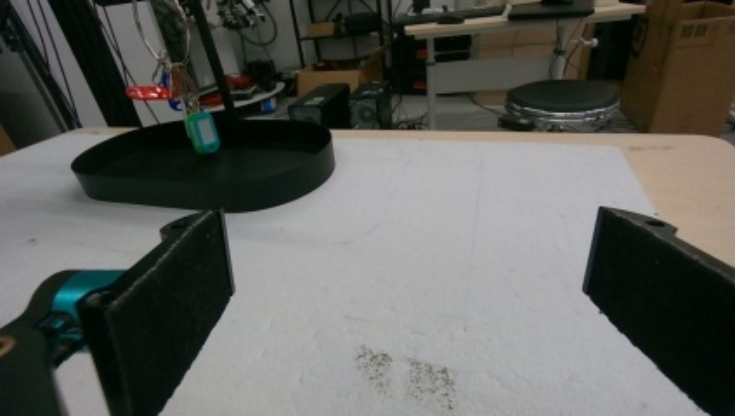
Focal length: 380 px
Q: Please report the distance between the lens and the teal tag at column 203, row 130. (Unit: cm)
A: 43.1 cm
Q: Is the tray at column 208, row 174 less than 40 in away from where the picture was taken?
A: yes
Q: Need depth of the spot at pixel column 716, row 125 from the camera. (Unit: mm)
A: 1742 mm
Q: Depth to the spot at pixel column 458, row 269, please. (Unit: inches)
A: 9.5 in
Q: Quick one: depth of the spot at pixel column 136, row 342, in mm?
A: 61 mm
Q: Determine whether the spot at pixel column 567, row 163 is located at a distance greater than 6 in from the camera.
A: yes
